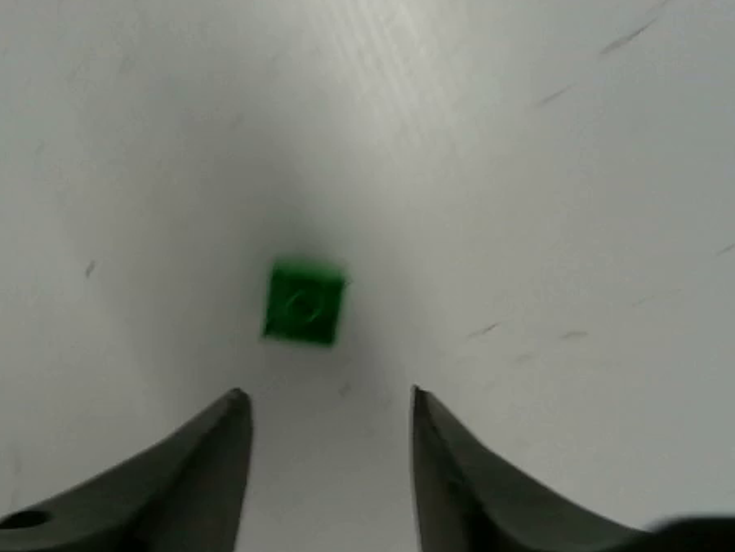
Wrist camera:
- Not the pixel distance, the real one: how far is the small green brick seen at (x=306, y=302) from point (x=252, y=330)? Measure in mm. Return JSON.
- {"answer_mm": 35}
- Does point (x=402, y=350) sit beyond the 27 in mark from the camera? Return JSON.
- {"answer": false}
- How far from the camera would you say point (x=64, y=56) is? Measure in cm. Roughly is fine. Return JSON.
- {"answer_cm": 25}
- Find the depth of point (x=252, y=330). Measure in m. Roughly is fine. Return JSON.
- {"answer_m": 0.29}
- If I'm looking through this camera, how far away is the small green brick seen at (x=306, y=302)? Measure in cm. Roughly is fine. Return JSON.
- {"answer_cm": 27}
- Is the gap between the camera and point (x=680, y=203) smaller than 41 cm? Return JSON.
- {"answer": true}
